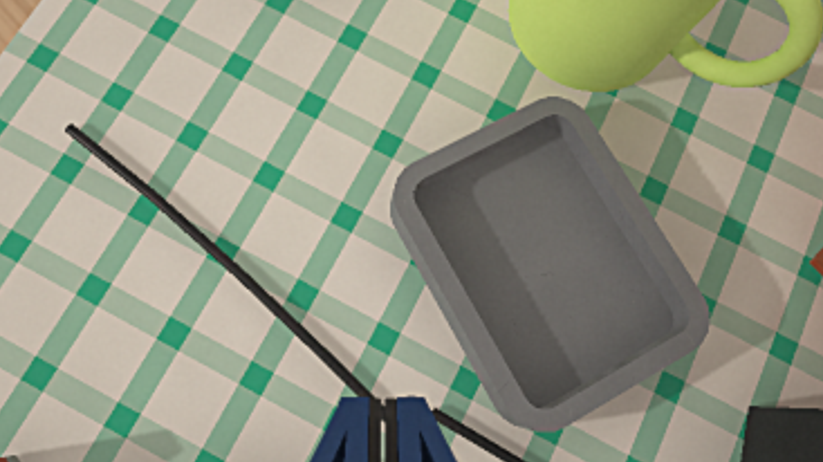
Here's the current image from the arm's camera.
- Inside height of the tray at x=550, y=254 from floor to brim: 1.2cm
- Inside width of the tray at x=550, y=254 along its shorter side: 7.0cm
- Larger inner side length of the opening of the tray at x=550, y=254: 9.5cm
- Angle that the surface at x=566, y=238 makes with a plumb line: 90°
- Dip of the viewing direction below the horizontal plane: 75°
